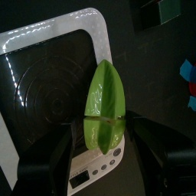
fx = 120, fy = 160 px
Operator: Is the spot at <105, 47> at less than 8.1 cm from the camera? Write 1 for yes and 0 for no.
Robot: 0
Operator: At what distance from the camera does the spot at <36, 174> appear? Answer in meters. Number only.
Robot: 0.069
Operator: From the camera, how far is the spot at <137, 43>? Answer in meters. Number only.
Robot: 0.209
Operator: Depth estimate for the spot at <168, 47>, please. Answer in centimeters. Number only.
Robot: 23.7
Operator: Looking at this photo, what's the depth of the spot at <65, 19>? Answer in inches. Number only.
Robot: 5.4
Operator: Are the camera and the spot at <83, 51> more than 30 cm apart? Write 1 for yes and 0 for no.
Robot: 0
